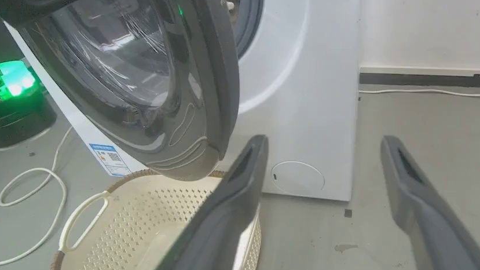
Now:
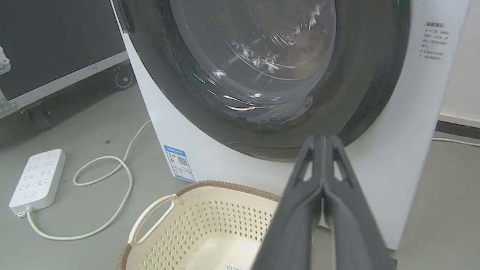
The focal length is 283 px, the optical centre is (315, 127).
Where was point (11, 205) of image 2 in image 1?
out of view
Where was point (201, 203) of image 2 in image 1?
[140, 195]
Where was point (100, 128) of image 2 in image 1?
[20, 142]
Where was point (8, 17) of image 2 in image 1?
out of view
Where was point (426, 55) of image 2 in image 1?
out of view
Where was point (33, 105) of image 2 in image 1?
out of view
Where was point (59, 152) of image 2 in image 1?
out of view
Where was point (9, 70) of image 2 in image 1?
out of view
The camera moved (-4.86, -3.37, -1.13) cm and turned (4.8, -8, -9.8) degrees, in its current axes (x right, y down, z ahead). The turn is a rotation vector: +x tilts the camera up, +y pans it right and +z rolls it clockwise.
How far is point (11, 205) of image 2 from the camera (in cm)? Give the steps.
Match in image 1: out of view, so can't triangulate
Estimated depth ~ 69.3 cm
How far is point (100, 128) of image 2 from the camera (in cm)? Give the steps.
Match in image 1: (20, 142)
Lens distortion: too large to triangulate
Estimated depth ~ 103.5 cm
